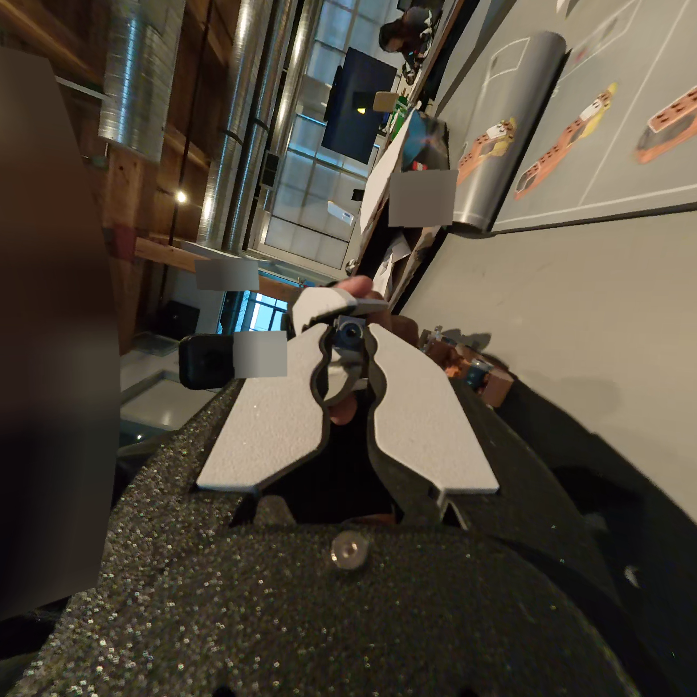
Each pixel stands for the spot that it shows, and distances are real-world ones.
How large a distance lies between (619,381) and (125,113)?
3.136 metres

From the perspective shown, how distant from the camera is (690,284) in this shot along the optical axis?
0.101 m

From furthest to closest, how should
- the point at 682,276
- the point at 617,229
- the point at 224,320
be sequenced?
1. the point at 224,320
2. the point at 617,229
3. the point at 682,276

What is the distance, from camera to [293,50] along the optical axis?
4.970 metres

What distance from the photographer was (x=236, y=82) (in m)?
3.792

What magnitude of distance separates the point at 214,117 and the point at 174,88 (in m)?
0.929

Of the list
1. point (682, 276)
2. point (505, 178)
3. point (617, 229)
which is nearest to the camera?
point (682, 276)

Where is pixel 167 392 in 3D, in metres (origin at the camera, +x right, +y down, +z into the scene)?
(-2.077, 0.510, 3.356)

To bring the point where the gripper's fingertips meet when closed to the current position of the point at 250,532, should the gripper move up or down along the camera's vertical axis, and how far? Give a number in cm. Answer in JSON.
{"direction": "down", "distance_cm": 4.2}

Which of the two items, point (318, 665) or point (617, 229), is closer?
point (318, 665)

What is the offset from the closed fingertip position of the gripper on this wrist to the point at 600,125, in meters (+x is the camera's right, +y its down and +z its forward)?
(0.137, -0.112, 0.015)

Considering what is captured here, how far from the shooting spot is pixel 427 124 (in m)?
0.494

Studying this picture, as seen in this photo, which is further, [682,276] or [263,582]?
[682,276]

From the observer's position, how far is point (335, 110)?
190.62 inches

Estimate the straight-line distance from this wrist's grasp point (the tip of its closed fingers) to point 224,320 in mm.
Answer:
5313

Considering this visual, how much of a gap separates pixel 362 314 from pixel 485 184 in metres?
0.148

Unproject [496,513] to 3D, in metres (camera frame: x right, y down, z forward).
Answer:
(0.030, 0.033, 0.059)

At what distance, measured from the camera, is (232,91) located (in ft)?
12.572

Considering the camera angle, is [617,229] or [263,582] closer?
[263,582]

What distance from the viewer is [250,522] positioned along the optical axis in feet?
0.206

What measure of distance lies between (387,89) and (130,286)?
5.141 metres

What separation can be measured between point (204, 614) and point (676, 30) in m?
0.262

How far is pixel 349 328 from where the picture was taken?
0.137m

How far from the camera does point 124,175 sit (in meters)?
2.714

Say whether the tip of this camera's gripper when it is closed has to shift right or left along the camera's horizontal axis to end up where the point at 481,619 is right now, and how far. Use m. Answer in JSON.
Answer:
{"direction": "right", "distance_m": 0.020}

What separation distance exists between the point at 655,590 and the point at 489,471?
75mm

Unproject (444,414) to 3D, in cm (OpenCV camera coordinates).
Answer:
(2.7, 1.8, 8.1)
